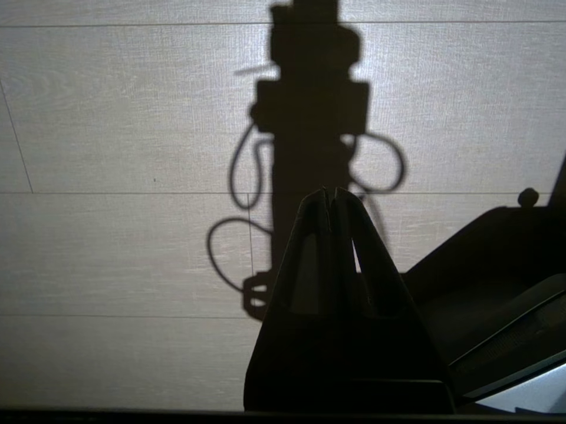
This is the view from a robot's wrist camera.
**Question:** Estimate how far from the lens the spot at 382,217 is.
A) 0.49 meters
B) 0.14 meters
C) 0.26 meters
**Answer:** A

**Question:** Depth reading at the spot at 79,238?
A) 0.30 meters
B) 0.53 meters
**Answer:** B

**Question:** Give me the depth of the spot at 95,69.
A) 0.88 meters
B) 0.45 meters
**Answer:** B

